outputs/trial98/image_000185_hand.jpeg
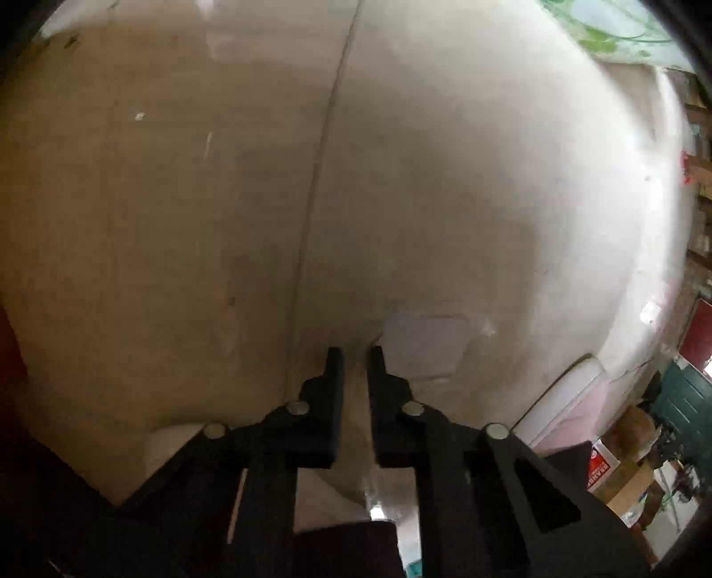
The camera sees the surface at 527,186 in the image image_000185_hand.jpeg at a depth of 0.106 m.
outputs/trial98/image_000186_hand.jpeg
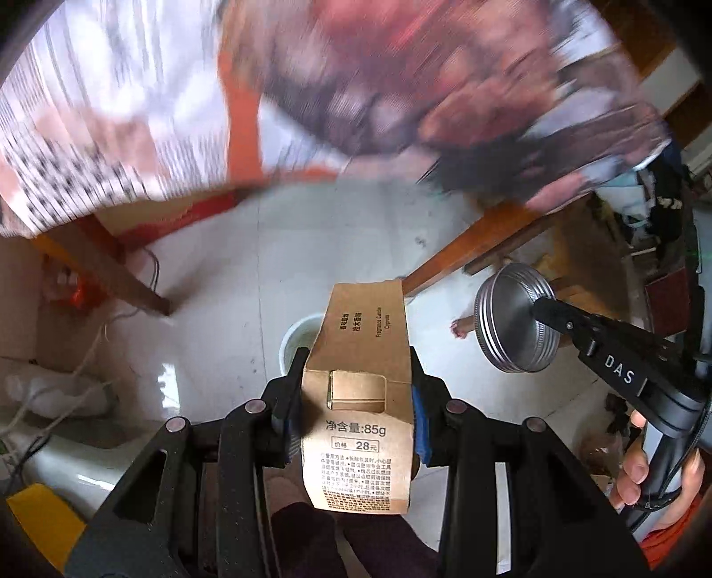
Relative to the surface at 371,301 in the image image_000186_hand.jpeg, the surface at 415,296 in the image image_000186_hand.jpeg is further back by 0.657 m.
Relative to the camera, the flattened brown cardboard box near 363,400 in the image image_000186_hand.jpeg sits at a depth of 0.093 m.
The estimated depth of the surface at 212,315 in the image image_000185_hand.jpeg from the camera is 0.097 m.
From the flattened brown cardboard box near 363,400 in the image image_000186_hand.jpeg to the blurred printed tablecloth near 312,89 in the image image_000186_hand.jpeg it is 0.151 m.
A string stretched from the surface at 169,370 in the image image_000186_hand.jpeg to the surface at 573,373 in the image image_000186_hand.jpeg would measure 1.521 m.
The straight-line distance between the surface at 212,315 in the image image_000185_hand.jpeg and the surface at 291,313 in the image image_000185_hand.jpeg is 0.032 m.
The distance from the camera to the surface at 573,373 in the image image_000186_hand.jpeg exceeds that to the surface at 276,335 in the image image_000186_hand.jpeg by 0.252 m.
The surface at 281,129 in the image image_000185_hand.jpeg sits 0.078 m from the camera.
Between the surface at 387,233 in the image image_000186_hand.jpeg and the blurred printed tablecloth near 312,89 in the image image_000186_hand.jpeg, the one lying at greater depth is the surface at 387,233 in the image image_000186_hand.jpeg.
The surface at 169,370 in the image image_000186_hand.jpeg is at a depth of 0.548 m.
